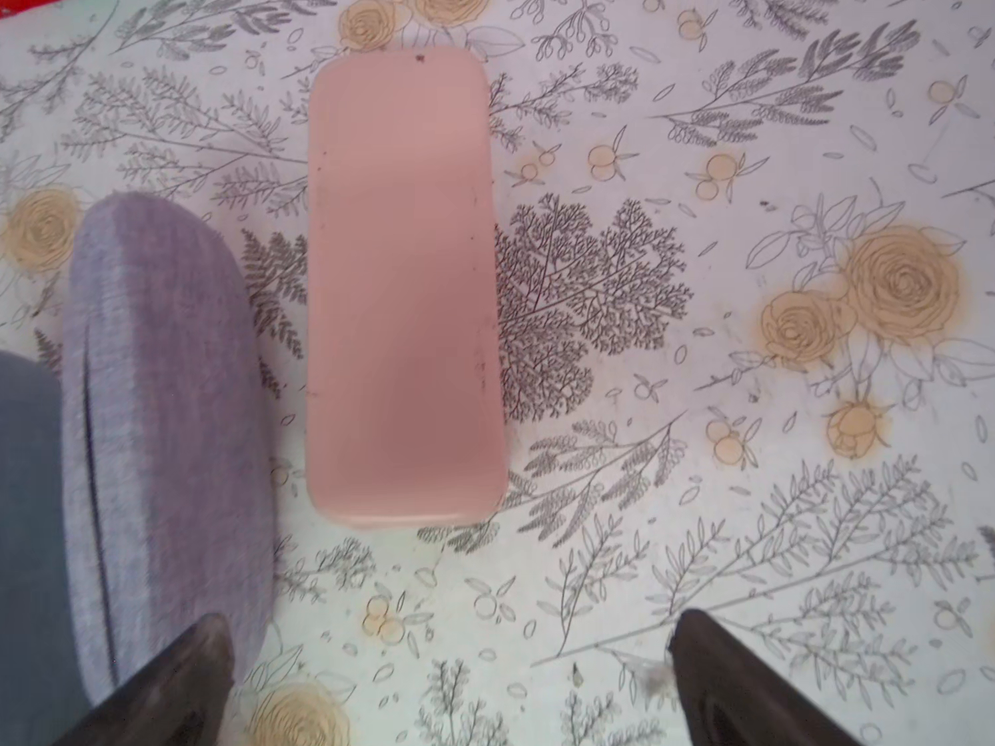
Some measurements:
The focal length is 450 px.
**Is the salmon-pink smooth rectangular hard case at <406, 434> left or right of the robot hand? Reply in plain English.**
To line up with the salmon-pink smooth rectangular hard case at <406, 434>, the gripper must shift left.

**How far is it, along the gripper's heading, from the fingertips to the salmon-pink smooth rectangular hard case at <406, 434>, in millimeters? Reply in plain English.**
Along the gripper's pointing direction, the salmon-pink smooth rectangular hard case at <406, 434> lies ahead of the fingertips by 66mm.

